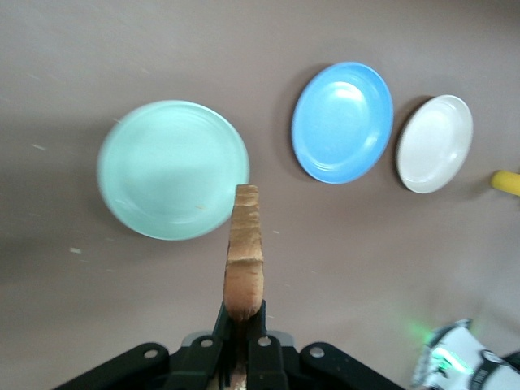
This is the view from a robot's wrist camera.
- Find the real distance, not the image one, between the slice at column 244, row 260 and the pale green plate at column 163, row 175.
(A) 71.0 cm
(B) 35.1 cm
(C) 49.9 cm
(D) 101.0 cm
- (B)
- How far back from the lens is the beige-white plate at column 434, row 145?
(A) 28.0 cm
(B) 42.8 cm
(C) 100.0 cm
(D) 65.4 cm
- (D)
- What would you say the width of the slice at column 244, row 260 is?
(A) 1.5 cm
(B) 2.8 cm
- (A)
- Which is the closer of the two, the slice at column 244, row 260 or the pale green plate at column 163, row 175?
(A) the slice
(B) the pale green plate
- (A)
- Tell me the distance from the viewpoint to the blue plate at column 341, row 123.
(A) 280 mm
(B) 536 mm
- (B)
